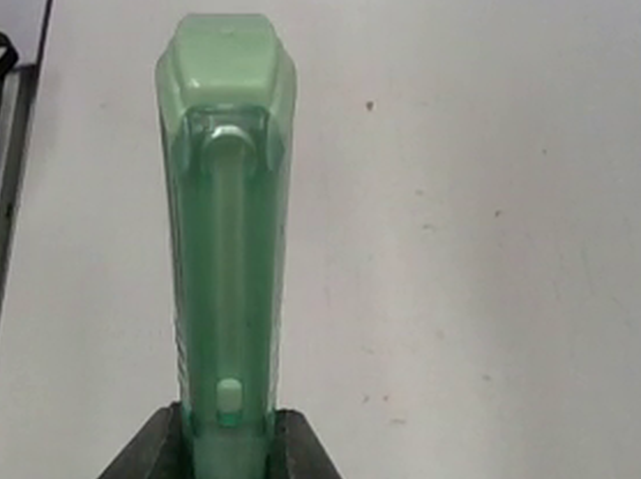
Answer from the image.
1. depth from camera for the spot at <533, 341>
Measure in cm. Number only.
41.8
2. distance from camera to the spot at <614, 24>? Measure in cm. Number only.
53.6
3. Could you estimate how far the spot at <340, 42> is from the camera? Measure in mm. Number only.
562
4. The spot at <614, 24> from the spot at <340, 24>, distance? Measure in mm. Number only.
160
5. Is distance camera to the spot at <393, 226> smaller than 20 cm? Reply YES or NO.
NO.
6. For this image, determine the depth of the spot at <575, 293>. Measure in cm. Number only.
43.0
